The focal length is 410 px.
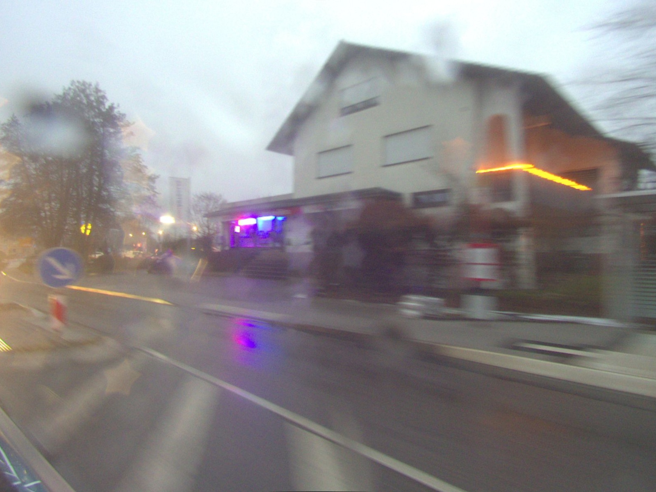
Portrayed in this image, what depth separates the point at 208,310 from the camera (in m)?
11.7

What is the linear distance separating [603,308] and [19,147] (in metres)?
48.6

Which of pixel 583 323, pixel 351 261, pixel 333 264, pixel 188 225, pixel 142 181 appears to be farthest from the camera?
pixel 142 181

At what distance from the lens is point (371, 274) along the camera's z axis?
13963 millimetres

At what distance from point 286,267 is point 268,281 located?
3.96 ft

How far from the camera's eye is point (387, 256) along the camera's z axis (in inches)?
533

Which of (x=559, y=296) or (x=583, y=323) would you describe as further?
(x=559, y=296)

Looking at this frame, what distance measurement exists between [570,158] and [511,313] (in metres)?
14.8

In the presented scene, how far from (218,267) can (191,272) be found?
3.04 m

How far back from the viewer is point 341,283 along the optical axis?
590 inches

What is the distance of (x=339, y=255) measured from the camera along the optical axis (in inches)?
588

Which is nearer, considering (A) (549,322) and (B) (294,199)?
(A) (549,322)

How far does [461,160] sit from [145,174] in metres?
33.8

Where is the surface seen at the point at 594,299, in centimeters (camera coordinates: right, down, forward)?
(751, 148, 1163)

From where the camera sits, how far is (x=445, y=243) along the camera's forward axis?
12808 mm

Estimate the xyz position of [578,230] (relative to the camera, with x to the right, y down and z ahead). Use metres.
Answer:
(6.25, -0.37, 10.30)

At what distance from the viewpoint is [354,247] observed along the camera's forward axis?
53.2 ft

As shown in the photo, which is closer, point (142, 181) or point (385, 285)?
point (385, 285)

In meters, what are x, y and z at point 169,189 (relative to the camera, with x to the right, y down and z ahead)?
(-9.59, -3.33, 24.68)

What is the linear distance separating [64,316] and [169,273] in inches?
716

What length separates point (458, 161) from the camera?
15804 millimetres

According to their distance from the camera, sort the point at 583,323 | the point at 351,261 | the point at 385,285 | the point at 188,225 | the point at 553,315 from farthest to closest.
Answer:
the point at 188,225
the point at 351,261
the point at 385,285
the point at 553,315
the point at 583,323

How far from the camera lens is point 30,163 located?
40203mm
